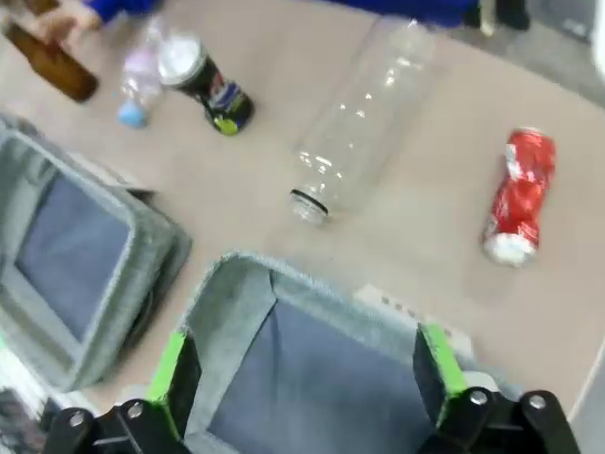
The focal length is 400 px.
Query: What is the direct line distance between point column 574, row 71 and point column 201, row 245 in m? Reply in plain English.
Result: Point column 201, row 245 lies at a distance from point column 574, row 71 of about 1.511 metres.
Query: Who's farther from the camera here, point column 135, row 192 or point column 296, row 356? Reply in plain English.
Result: When point column 135, row 192 and point column 296, row 356 are compared by camera distance, the farther is point column 135, row 192.
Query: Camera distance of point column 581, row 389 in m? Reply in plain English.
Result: In camera coordinates, point column 581, row 389 has a depth of 0.304 metres.
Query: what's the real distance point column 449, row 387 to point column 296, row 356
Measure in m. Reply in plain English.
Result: The straight-line distance between point column 449, row 387 and point column 296, row 356 is 0.284 metres.
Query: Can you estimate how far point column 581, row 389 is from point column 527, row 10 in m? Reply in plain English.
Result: Between point column 527, row 10 and point column 581, row 389, the distance is 1.545 metres.
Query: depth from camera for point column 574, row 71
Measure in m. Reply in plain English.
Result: The camera sees point column 574, row 71 at a depth of 1.199 metres.
